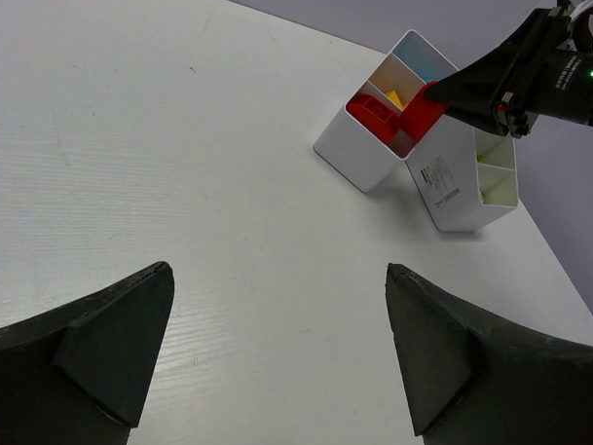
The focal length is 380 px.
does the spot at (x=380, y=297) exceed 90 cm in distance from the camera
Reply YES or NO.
NO.
